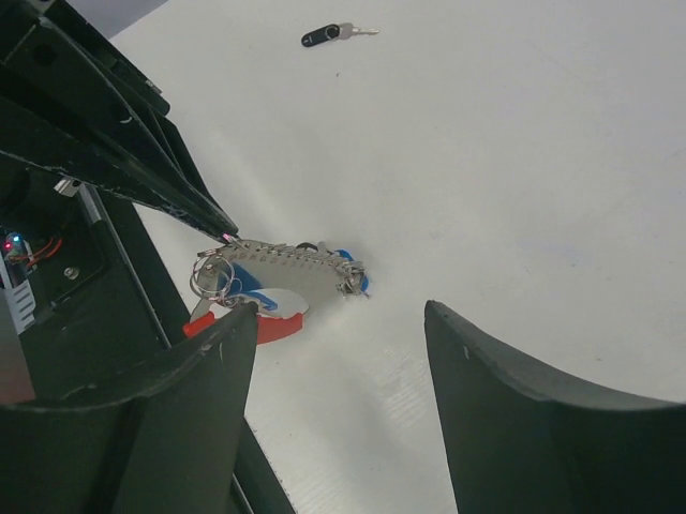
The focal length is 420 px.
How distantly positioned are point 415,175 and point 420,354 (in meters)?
0.173

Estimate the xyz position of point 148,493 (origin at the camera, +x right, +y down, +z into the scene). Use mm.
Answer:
(-33, 39, 71)

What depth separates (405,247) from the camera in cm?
38.1

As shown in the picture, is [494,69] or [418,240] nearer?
[418,240]

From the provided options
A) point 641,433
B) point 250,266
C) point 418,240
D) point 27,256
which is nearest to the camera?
point 641,433

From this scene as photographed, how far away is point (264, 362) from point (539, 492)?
323mm

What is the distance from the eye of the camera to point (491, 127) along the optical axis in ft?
1.340

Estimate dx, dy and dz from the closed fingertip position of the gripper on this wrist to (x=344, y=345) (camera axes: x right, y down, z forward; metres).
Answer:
(0.002, 0.054, 0.211)

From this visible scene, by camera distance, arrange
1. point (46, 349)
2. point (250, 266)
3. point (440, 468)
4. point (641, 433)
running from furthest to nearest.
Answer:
point (46, 349) → point (440, 468) → point (250, 266) → point (641, 433)

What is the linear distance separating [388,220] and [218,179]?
0.193 metres

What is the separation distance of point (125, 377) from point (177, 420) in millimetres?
14

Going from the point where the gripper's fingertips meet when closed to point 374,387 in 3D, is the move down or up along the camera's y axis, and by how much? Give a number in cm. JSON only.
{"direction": "down", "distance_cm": 8.5}

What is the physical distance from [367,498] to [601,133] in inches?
14.93

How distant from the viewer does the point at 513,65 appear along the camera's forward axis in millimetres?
429

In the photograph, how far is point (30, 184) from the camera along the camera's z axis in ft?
1.324

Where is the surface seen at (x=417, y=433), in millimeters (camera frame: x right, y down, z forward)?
(57, 133, 325)

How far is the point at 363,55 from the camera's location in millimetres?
473

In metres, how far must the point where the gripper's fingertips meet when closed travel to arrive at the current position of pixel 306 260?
0.130

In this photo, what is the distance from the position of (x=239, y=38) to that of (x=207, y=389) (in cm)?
53.9

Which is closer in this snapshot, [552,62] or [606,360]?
[606,360]

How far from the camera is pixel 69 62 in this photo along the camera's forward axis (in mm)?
159

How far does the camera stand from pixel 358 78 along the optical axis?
0.462 m

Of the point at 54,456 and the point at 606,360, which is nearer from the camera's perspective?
the point at 54,456

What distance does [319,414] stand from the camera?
1.128 feet

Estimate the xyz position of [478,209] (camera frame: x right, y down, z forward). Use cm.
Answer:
(12.3, -4.9, 38.1)

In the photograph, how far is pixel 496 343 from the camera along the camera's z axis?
0.343ft

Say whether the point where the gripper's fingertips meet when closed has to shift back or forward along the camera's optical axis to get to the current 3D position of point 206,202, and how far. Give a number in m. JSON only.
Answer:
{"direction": "forward", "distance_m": 0.065}
